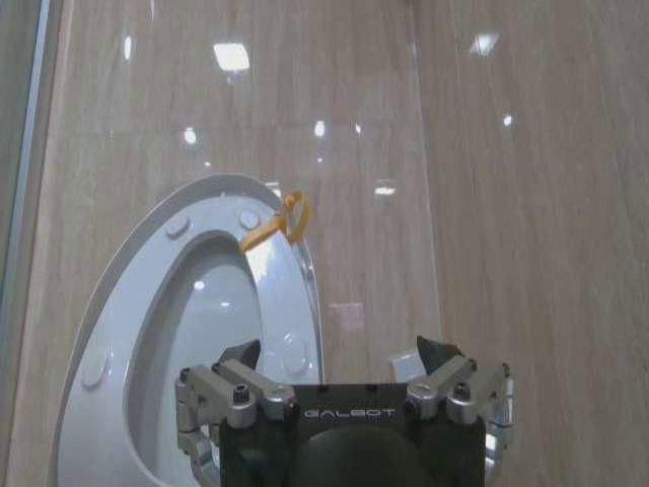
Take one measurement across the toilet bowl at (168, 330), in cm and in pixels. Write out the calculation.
Actual size ≈ 37.3 cm
Opposite edges: (79, 331), (318, 329)
Size in pixels = sqrt((318 - 79)^2 + (331 - 329)^2) = 239 px
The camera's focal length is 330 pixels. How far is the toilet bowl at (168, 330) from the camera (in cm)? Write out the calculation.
Distance from the camera = focal length * actual size / size in pixels = 330 * 37.3 / 239 = 51.5 cm
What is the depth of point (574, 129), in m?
0.388
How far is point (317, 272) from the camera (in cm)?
84.6
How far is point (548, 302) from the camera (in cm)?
44.4
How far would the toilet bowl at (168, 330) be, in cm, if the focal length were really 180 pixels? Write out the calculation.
Distance from the camera = focal length * actual size / size in pixels = 180 * 37.3 / 239 = 28.1 cm
